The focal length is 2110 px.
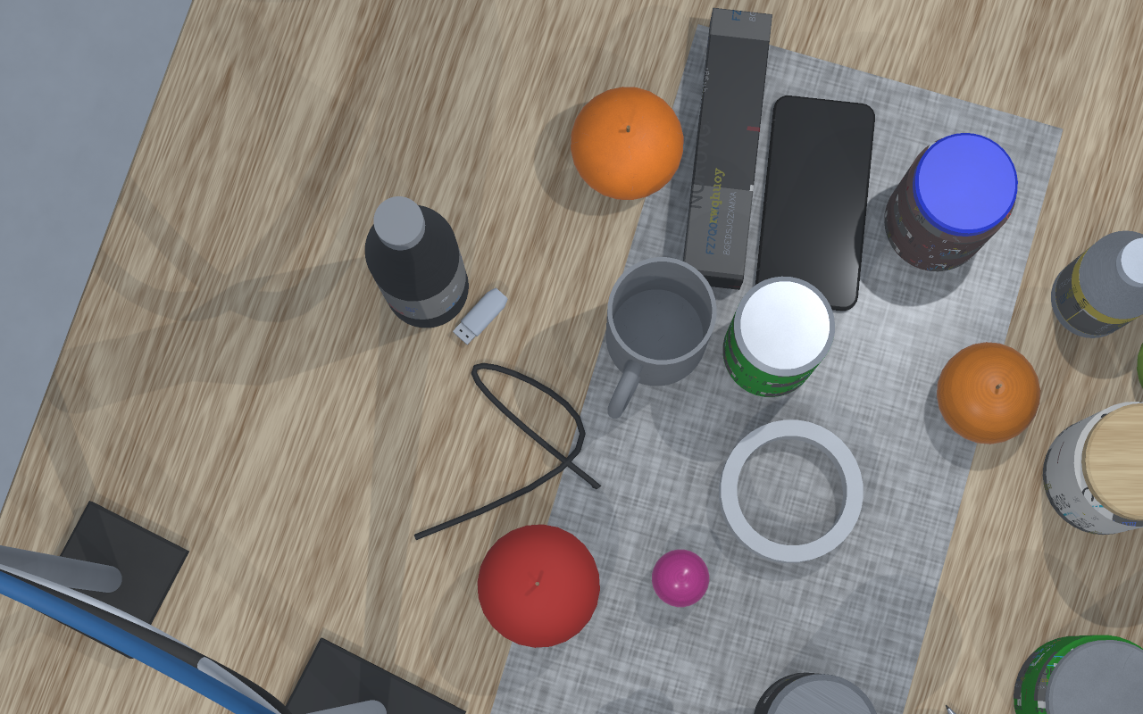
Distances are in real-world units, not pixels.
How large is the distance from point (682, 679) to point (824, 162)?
0.379 m

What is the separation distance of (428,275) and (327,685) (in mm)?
306

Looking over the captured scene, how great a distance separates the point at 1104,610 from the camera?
4.826ft

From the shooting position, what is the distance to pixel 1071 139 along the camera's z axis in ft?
4.980

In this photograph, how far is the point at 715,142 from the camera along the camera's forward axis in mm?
1480

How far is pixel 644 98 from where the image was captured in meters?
1.457

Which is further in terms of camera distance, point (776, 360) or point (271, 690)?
point (271, 690)

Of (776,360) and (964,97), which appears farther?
(964,97)

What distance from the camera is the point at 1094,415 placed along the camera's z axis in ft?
4.587

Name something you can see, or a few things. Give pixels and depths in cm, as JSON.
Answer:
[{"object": "phone", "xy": [817, 195], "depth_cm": 150.4}, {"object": "bottle", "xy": [416, 263], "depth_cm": 133.2}]

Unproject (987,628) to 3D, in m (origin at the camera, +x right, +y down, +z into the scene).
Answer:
(0.289, 0.189, 1.470)

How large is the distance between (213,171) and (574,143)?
0.868 feet

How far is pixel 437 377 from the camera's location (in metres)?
1.497

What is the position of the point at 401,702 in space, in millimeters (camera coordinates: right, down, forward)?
(-117, 237, 1450)

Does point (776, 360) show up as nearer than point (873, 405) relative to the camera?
Yes

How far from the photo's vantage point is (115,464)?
149.0 cm

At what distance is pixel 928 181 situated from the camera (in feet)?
4.525

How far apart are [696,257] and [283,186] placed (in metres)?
0.302
